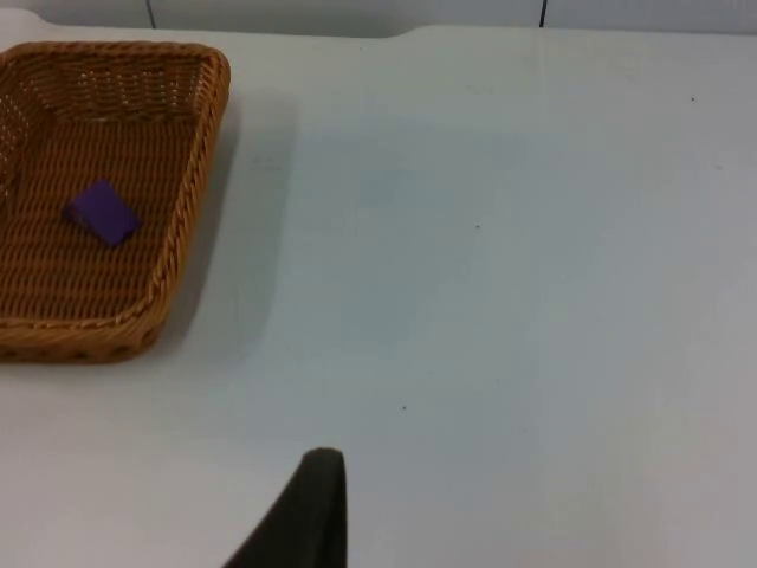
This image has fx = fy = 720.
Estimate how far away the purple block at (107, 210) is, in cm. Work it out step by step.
Real span ≈ 3.5 cm
Edges: (85, 231), (122, 198)
Span in pixels = sqrt((122 - 85)^2 + (231 - 198)^2) = 50 px
Distance from the camera = focal length * real span / span in pixels = 720 * 3.5 / 50 = 50.4 cm
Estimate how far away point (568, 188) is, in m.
0.569
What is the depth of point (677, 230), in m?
0.538
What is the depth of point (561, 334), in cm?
47.7
